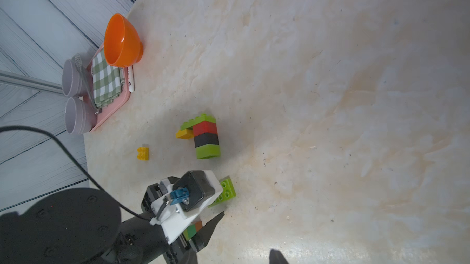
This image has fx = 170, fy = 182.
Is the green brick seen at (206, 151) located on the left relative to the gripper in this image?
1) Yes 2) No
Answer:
1
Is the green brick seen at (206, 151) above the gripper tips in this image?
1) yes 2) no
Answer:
1
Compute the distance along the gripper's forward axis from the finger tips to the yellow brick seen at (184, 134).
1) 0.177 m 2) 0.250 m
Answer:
2
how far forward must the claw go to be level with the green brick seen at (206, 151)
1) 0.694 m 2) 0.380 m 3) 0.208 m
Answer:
3
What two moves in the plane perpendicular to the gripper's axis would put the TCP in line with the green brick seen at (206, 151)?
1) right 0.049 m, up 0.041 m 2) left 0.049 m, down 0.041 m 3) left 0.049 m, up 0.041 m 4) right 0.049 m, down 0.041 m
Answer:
2
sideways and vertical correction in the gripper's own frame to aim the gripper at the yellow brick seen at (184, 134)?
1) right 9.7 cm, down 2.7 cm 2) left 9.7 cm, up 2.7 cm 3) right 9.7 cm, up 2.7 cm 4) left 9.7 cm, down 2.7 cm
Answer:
4
